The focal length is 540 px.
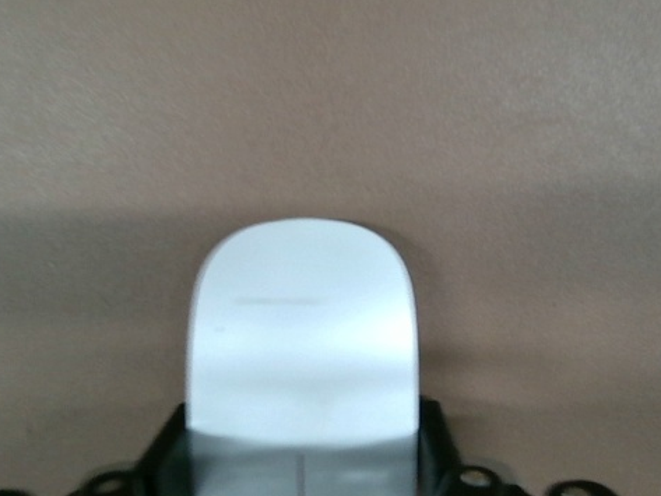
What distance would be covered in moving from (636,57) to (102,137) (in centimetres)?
14.8

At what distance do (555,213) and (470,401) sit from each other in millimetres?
58

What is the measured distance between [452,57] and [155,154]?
0.086m

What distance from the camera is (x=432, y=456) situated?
128 millimetres

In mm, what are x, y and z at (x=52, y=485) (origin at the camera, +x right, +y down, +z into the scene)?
(-83, 70, 165)

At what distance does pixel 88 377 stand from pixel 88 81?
8.5 centimetres

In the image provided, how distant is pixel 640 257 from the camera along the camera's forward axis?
0.483ft

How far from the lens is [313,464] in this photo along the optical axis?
0.138 m

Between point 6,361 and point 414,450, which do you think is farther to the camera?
point 6,361

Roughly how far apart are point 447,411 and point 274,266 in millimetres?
66

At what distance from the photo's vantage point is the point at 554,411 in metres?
0.154

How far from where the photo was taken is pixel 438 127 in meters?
0.146

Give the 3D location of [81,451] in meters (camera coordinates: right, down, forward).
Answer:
(-0.073, 0.060, 0.164)

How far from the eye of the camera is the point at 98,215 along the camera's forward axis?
0.505ft

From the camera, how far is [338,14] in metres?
0.143

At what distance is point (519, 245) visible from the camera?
0.149 m

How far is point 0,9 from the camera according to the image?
0.484 ft

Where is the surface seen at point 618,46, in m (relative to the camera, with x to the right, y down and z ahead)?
(0.077, -0.054, 0.140)

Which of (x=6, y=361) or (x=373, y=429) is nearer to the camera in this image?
(x=373, y=429)

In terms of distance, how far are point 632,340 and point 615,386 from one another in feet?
0.046
